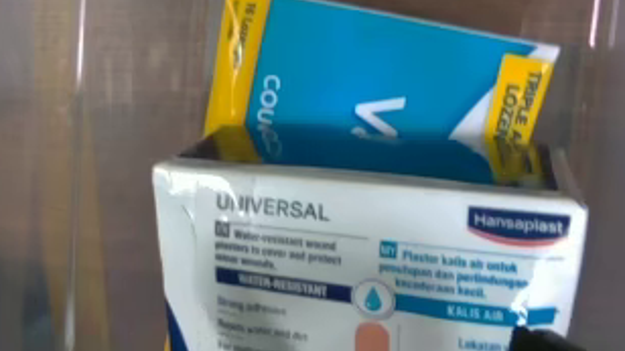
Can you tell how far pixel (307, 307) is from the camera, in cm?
13 centimetres

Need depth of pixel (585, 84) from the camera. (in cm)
19 centimetres

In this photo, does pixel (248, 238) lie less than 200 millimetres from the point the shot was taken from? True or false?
true

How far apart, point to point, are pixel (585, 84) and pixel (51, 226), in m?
0.18 metres

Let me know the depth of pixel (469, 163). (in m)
0.14 metres

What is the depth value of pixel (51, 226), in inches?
9 inches

